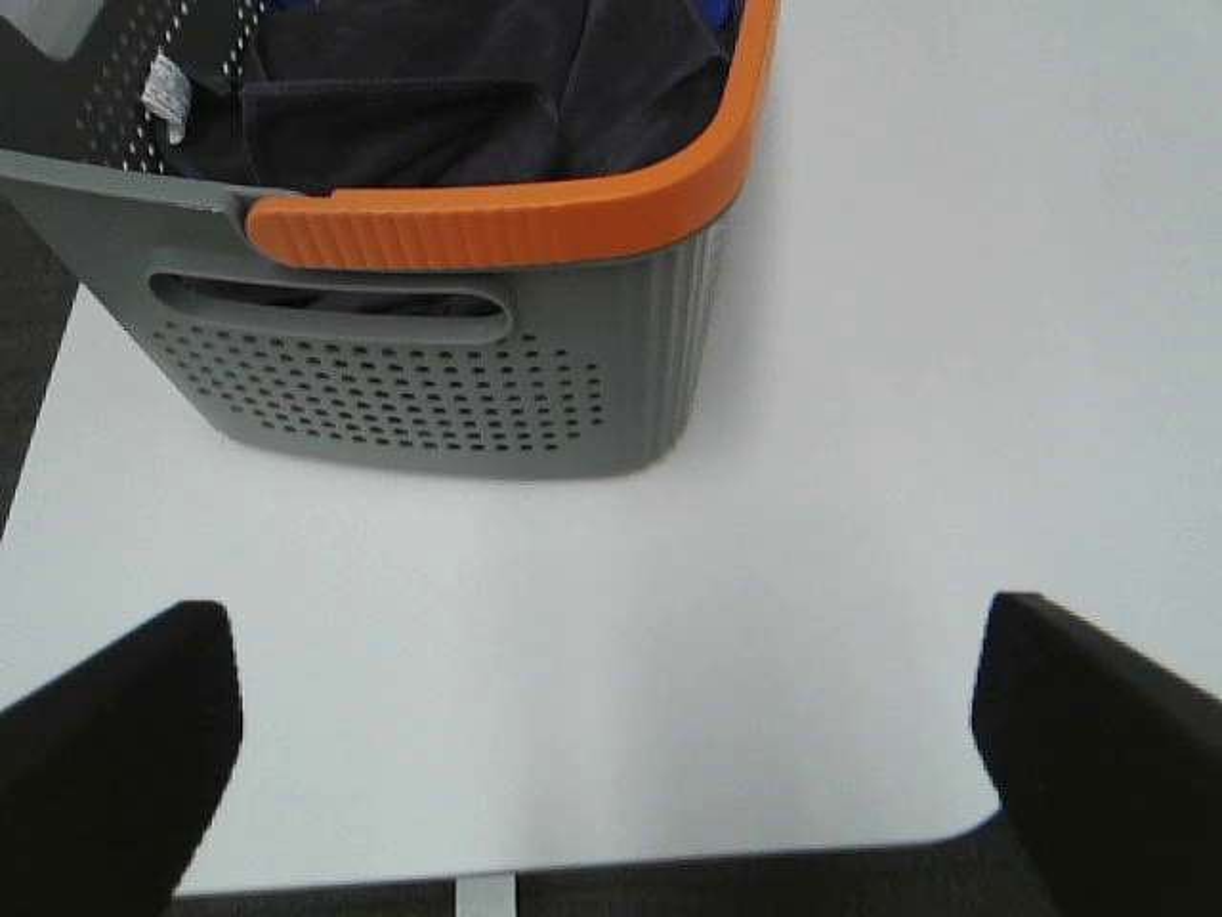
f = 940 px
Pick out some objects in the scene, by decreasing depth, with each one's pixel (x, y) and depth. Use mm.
black cloth: [331, 94]; 387 mm
gray plastic laundry basket: [587, 365]; 339 mm

